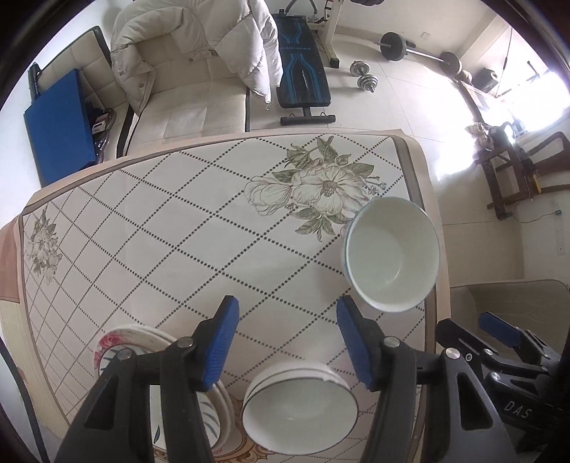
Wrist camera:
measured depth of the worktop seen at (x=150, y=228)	9.5 inches
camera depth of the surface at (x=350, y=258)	10.0 inches
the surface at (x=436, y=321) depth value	10.0 inches
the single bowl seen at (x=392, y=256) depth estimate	10.1 inches
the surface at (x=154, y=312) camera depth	9.0 inches
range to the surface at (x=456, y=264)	40.8 inches
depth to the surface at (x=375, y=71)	46.2 inches
